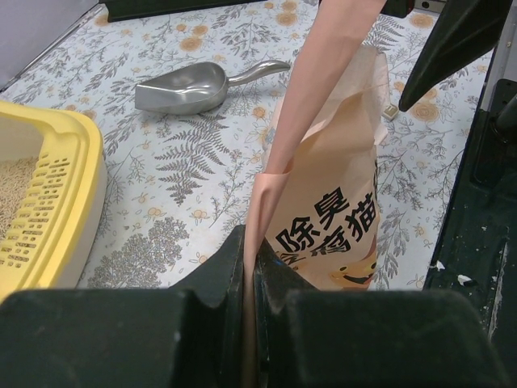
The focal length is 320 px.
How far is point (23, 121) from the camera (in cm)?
36.1
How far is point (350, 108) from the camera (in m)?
0.14
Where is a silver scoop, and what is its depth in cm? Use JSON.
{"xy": [192, 89], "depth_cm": 47.8}
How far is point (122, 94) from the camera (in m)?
0.51
